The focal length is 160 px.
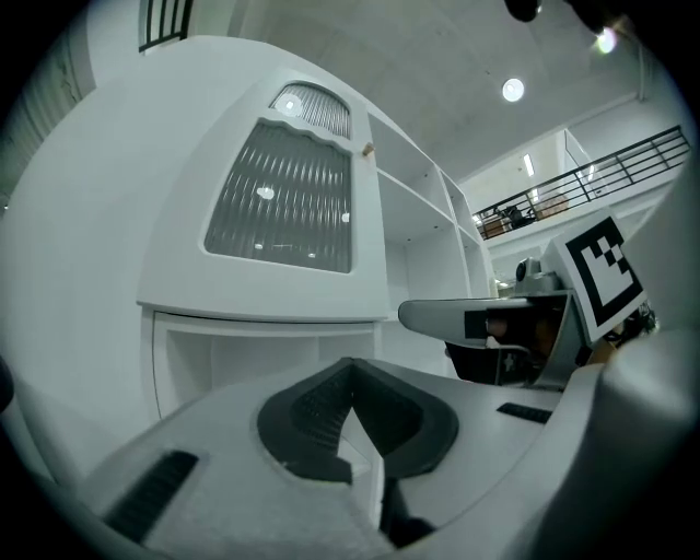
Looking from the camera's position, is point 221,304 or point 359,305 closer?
point 221,304

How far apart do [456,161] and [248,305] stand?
5.535 m

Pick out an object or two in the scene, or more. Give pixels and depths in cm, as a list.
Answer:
- door (286, 197): 19.6 cm

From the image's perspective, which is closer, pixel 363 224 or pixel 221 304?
pixel 221 304

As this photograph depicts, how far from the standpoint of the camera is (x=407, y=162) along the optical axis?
599 millimetres

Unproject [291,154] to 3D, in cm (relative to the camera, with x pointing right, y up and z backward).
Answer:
(-9.1, 19.0, -21.2)

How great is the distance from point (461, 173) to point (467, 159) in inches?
17.68

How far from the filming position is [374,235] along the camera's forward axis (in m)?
0.254

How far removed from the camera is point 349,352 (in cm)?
28.2

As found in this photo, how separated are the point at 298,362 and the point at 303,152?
0.440 m

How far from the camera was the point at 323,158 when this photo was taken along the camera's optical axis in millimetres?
242

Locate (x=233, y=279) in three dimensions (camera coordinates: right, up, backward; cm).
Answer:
(-11.3, -0.1, -14.0)

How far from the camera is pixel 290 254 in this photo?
186 mm

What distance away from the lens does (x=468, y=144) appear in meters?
3.137

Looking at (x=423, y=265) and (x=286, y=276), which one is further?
(x=423, y=265)

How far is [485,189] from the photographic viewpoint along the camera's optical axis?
3.555 m

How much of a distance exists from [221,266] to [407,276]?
64.6cm

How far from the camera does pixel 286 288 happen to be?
16.7 centimetres
